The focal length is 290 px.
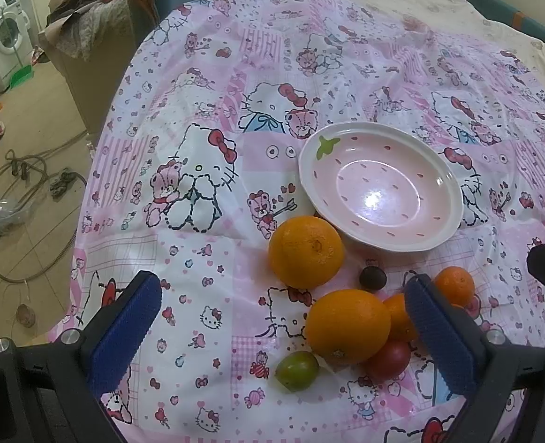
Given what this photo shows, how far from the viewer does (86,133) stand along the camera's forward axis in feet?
3.509

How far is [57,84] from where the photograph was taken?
52.59 inches

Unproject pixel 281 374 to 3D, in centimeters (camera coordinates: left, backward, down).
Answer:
(-0.5, -18.9, 11.1)

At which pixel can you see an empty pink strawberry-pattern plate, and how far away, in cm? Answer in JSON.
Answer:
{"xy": [379, 192], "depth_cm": 32.1}

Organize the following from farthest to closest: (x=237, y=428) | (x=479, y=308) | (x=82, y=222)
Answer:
(x=82, y=222), (x=479, y=308), (x=237, y=428)

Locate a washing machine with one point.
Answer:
[6,32]

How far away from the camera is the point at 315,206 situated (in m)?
0.267

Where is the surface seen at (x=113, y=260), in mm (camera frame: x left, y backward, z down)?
(153, -246, 40)

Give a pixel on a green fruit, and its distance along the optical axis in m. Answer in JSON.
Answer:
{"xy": [297, 370], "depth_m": 0.186}

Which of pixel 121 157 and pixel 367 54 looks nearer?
pixel 121 157

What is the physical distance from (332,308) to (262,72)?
0.399m

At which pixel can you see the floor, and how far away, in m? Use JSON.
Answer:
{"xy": [52, 106], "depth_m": 1.206}

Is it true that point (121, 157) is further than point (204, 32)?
No

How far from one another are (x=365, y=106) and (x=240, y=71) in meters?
0.212

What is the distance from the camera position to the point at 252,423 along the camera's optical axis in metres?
0.172

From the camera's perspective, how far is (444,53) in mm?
530

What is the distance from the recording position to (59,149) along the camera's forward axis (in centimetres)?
102.5

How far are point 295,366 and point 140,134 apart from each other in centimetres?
33.4

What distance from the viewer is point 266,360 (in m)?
0.205

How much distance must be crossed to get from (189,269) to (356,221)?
0.567 feet

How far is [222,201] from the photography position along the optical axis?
0.271 m
